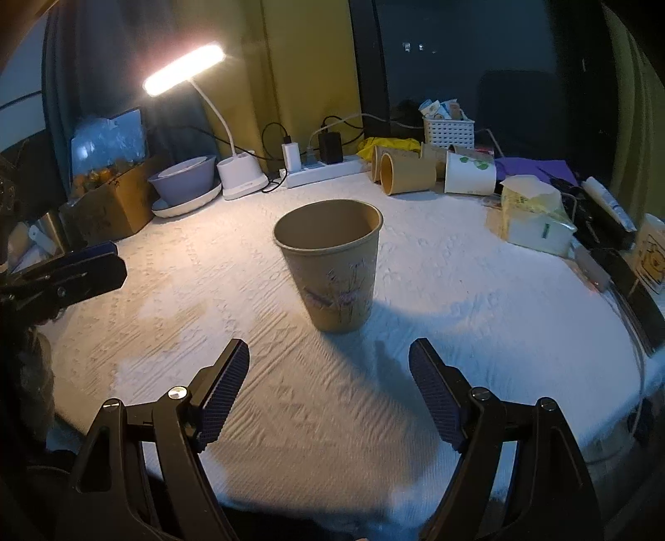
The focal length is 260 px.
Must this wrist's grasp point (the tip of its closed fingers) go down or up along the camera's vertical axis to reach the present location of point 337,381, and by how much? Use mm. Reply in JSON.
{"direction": "down", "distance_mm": 35}

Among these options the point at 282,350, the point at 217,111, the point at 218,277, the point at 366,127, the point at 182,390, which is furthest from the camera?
the point at 366,127

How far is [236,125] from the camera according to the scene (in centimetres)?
46.2

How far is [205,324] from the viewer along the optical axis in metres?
0.22

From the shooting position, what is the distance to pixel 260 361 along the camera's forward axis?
18.0cm

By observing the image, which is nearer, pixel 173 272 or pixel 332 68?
pixel 173 272

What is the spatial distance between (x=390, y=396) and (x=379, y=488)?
2.41 inches

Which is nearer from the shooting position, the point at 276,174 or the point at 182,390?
the point at 182,390

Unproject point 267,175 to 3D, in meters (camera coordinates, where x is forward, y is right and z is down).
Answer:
(0.536, -0.138, -0.222)

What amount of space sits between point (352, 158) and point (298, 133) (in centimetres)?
13.0

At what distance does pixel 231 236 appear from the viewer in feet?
1.15

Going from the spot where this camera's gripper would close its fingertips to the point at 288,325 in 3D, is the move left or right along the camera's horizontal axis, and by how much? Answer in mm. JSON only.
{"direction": "left", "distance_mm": 34}

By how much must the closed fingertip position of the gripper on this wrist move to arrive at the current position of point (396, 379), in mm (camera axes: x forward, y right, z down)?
(27, 44, 33)

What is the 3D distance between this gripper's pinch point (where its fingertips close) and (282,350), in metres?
0.07

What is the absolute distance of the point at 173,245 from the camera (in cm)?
35.8

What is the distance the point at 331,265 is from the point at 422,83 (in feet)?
2.06

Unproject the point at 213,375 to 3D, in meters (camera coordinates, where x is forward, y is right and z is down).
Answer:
(0.084, -0.043, 0.038)

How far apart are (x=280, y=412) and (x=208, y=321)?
0.12 metres

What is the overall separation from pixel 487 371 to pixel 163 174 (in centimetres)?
65.1

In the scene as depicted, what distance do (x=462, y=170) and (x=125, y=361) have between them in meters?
0.49

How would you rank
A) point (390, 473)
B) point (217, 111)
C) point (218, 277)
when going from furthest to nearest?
point (217, 111)
point (218, 277)
point (390, 473)

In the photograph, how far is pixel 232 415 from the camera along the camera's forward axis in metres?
0.15

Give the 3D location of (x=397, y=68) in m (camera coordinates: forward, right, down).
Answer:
(0.455, 0.166, -0.499)

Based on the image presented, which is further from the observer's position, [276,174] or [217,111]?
[276,174]

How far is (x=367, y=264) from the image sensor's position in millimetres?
159

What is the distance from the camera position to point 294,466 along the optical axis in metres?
0.12

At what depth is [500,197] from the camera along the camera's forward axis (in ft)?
1.11
